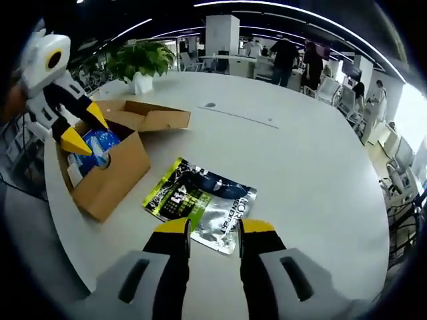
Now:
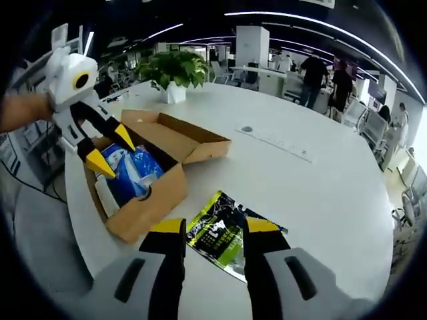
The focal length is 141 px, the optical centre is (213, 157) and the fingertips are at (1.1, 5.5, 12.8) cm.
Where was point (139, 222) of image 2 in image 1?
[104, 193]
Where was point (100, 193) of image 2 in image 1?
[71, 175]
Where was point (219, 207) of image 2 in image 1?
[180, 174]
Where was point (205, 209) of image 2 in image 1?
[166, 176]
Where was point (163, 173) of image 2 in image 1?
[121, 141]
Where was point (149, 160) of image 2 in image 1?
[113, 138]
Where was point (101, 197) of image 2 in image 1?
[72, 178]
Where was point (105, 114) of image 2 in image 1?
[77, 93]
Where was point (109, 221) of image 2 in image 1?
[75, 192]
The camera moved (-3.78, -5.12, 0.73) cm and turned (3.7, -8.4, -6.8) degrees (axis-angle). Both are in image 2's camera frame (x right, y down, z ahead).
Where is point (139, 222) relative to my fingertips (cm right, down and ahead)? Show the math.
Match in image 1: (104, 193)
Lens distortion: too large to triangulate
Depth ~ 18.1 cm
Right of the camera ~ -11.7 cm
Down from the camera ~ 10.1 cm
From the fingertips = (right, down, depth) - fingertips = (-11.7, 10.1, 18.1) - (1.1, 5.5, 12.8) = (-12.8, 4.6, 5.3) cm
Between the fingers? no
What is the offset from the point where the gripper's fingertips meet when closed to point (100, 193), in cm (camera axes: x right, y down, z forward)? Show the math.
Match in image 1: (71, 175)
Lens distortion: too large to triangulate
Depth ~ 18.9 cm
Right of the camera ~ -20.7 cm
Down from the camera ~ 6.5 cm
From the fingertips = (right, down, depth) - fingertips = (-20.7, 6.5, 18.9) - (1.1, 5.5, 12.8) = (-21.8, 1.0, 6.1) cm
Between the fingers? no
